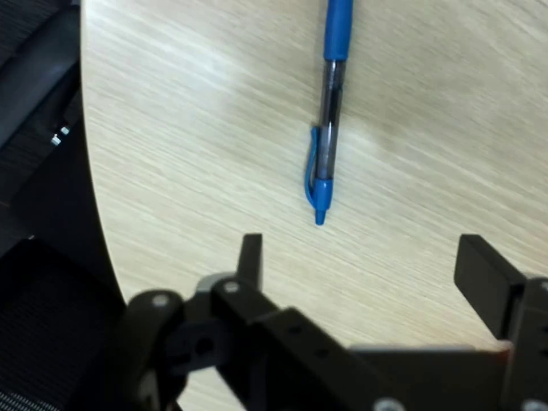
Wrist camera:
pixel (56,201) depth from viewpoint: 50.3 cm
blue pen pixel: (330,108)
